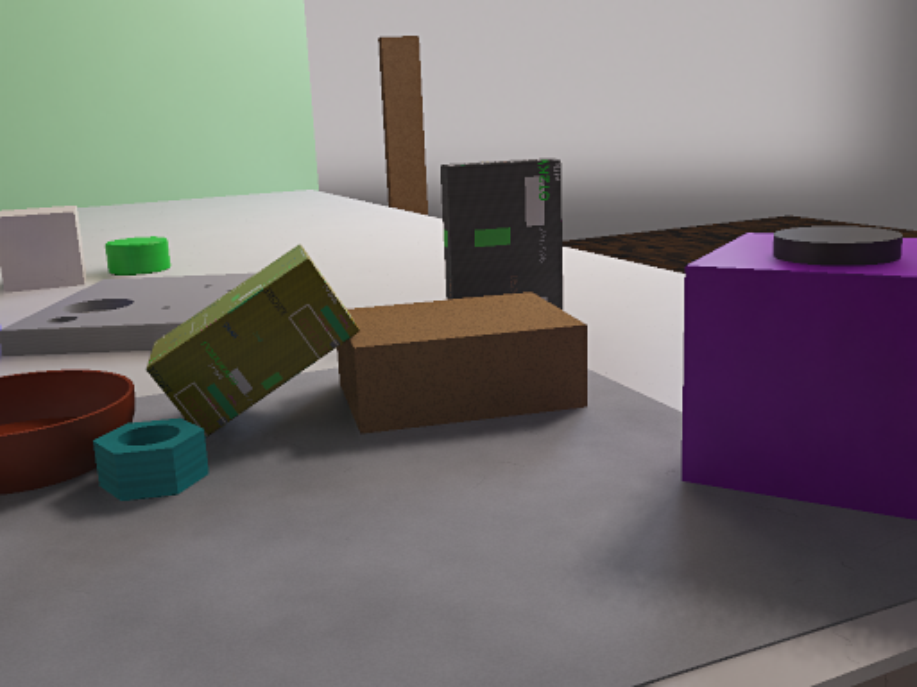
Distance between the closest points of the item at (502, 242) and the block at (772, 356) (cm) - 18.6 cm
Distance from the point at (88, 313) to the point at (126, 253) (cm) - 22.8 cm
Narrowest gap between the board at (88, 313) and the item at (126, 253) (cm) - 10.2 cm
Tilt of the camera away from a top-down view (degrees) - 76 deg
